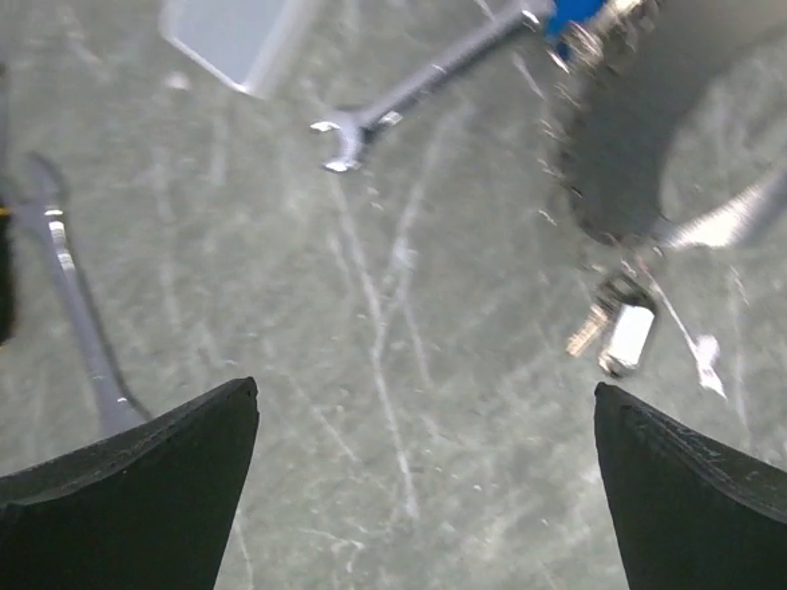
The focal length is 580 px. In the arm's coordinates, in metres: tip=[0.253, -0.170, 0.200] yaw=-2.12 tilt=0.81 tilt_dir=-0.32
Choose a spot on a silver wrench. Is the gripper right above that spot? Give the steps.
Silver wrench: at (364, 121)
Spot straight below the gripper: (516, 323)
Offset right in the picture ≈ -0.089 m
Offset up in the picture ≈ 0.115 m
Picture right, in the arm's axes = (cos(yaw), sin(yaw)) = (cos(-2.12), sin(-2.12)) = (-0.522, -0.853)
Picture up, in the arm's axes = (-sin(yaw), cos(yaw)) = (0.853, -0.522)
Move = offset right · picture right + offset up · picture up = -0.089 · (-0.522, -0.853) + 0.115 · (0.853, -0.522) = (0.145, 0.016) m
New position = tip + move = (0.253, -0.170) + (0.145, 0.016) = (0.398, -0.154) m
Distance to move = √(0.145² + 0.016²) = 0.146 m
Lined up (within 0.02 m)? 0.146 ≥ 0.02, so no
